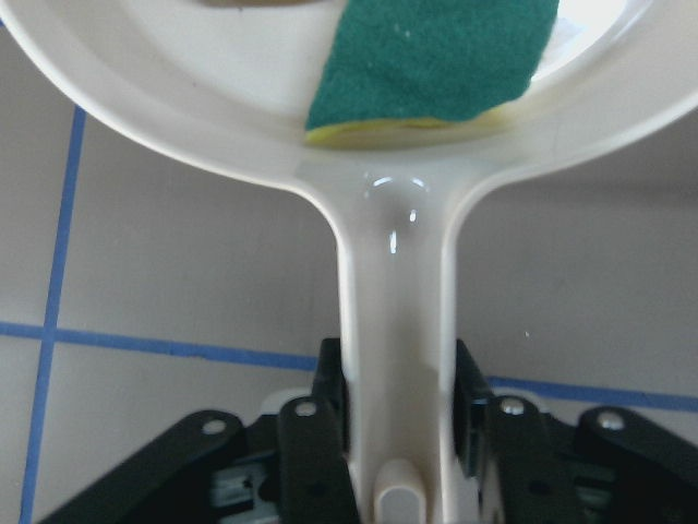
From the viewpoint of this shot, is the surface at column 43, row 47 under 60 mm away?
Nope

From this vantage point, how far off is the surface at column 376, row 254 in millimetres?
Roughly 142 mm.

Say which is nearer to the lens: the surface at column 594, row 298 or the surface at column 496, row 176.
The surface at column 496, row 176, by the look of it.

